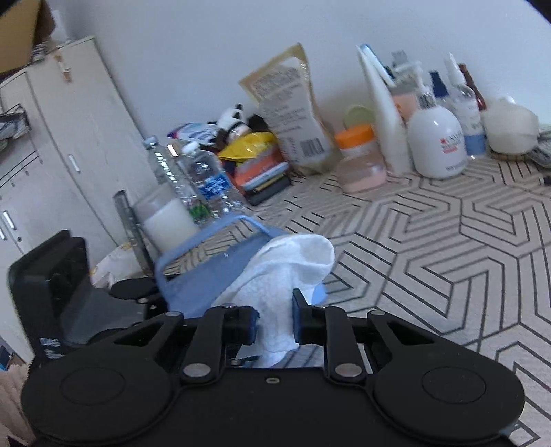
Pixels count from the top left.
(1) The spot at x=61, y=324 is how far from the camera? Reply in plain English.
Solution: 11.4 centimeters, roughly.
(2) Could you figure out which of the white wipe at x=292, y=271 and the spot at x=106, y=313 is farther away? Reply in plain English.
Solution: My answer is the spot at x=106, y=313.
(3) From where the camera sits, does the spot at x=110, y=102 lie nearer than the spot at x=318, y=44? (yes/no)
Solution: no
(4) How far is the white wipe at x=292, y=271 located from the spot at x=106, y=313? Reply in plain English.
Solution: approx 14.9 centimeters
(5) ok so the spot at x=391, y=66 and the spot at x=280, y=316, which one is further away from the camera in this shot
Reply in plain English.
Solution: I think the spot at x=391, y=66.
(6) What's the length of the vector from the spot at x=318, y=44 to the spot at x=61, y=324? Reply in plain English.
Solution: That's roughly 56.3 centimeters.
